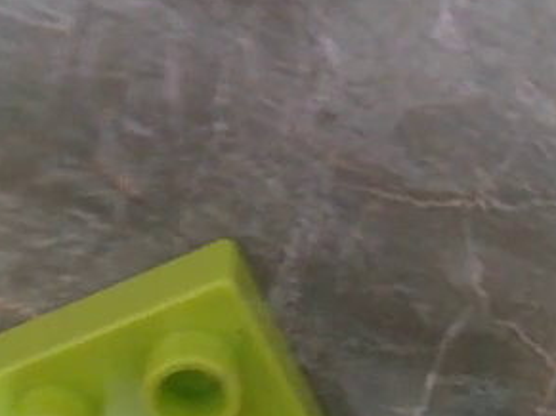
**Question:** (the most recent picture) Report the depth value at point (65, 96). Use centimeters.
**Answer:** Around 7.4 centimeters

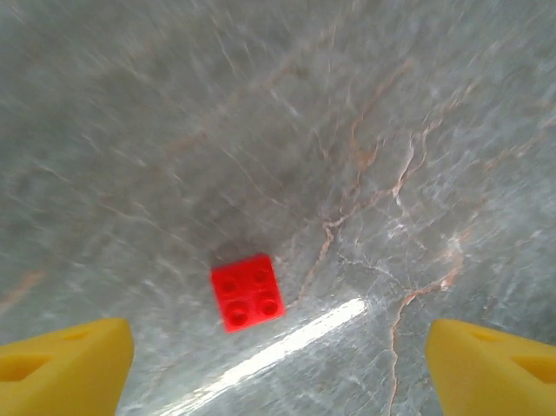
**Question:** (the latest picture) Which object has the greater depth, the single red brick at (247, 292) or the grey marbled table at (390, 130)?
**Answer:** The grey marbled table

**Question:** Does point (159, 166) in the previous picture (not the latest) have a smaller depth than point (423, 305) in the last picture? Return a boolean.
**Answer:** True

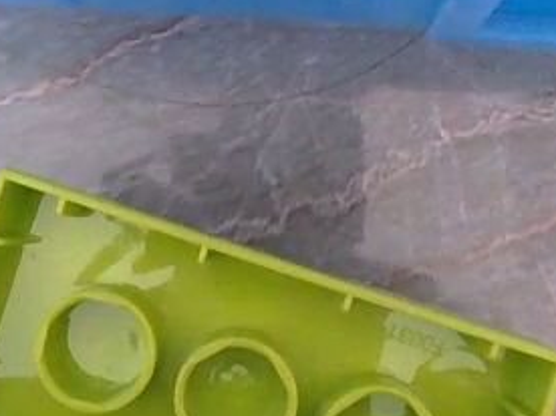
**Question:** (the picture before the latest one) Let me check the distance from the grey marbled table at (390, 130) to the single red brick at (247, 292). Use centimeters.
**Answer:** Around 12.8 centimeters

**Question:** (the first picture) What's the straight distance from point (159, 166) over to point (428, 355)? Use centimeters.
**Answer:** Around 3.8 centimeters

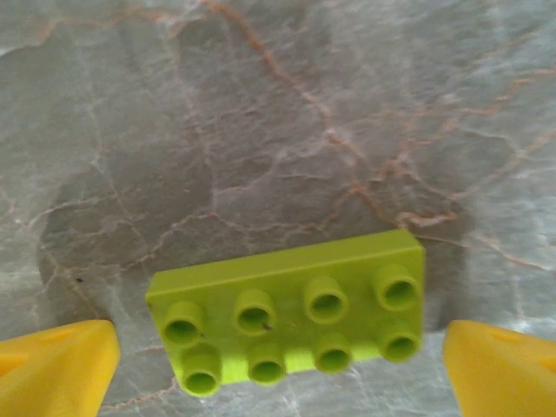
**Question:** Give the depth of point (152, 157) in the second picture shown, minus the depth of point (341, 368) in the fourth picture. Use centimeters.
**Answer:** 10.1 centimeters

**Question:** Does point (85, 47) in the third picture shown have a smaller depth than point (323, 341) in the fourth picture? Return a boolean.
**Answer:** False

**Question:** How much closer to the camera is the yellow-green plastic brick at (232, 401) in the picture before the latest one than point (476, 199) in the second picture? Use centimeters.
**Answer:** 12.4 centimeters

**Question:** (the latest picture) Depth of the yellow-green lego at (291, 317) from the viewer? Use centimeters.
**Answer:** Around 8.0 centimeters

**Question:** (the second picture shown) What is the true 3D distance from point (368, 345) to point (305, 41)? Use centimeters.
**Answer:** Around 18.3 centimeters

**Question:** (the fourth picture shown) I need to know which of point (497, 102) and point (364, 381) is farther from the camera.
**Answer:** Point (364, 381)

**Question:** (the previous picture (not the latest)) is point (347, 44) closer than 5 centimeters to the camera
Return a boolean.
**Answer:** False

